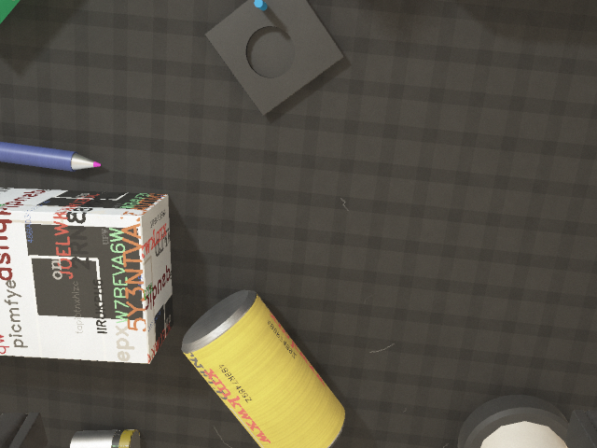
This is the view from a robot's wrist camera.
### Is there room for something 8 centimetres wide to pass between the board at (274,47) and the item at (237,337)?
Yes

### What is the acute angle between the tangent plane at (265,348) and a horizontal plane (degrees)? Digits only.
48

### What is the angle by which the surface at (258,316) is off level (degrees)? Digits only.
69

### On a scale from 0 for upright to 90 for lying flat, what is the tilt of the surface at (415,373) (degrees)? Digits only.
90

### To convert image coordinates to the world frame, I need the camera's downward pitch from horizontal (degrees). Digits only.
73

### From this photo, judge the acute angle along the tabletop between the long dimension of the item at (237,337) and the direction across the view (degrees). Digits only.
55

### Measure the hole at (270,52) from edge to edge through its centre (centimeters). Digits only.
3

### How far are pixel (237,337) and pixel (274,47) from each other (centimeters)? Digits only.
20

